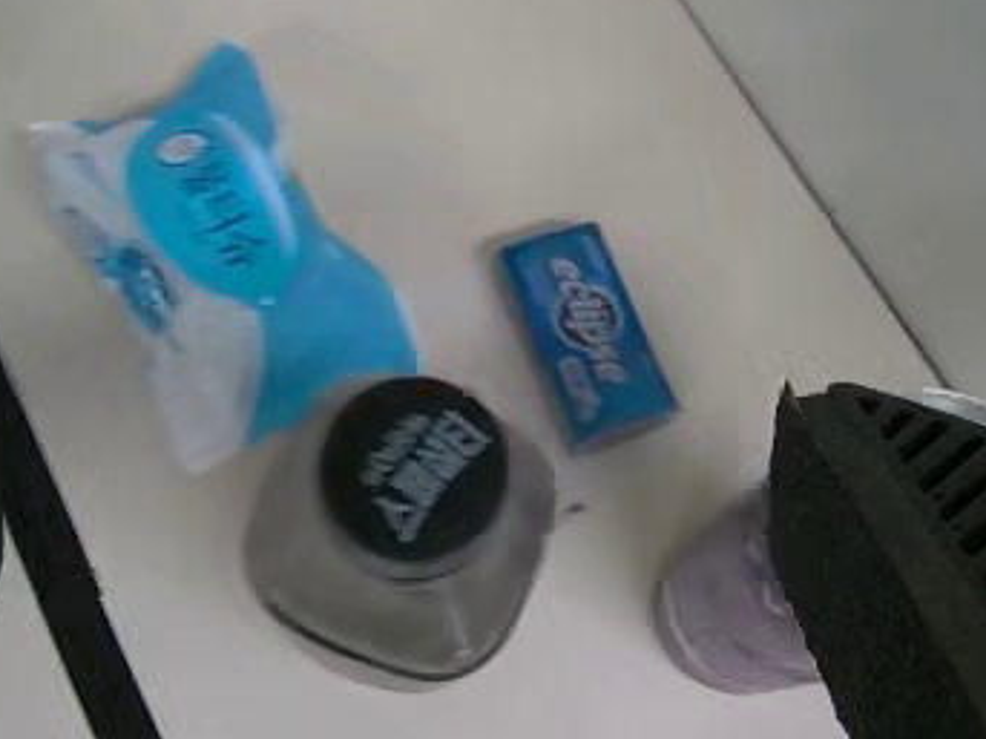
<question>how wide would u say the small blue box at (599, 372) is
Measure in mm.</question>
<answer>About 38 mm.</answer>
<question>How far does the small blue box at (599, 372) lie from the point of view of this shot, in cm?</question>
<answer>39.2 cm or so.</answer>
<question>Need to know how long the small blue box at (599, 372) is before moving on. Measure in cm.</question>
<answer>Approximately 7.9 cm.</answer>
